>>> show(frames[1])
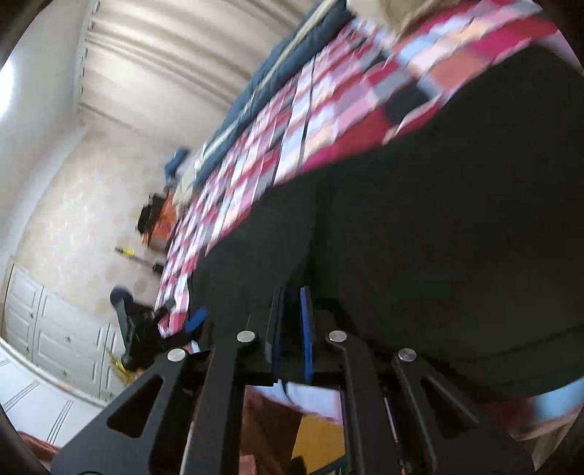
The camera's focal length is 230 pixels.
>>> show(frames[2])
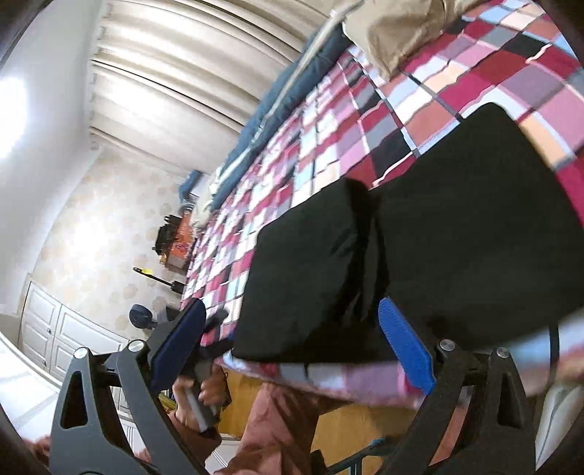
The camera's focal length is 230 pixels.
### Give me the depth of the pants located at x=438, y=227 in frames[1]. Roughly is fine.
Depth: 11 cm.

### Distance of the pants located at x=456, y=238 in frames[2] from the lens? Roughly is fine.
About 14 cm from the camera.

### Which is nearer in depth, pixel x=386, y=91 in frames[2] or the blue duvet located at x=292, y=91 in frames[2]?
Pixel x=386, y=91 in frames[2] sits closer.

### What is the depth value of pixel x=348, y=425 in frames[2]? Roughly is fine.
Roughly 65 cm.

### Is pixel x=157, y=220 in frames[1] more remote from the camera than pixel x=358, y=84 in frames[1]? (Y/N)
Y

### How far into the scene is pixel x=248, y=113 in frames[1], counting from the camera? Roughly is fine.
Close to 87 cm.

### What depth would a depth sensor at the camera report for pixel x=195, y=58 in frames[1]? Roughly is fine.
The camera is 121 cm from pixel x=195, y=58 in frames[1].

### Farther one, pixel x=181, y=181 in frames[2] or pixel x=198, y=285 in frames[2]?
Pixel x=181, y=181 in frames[2] is further.

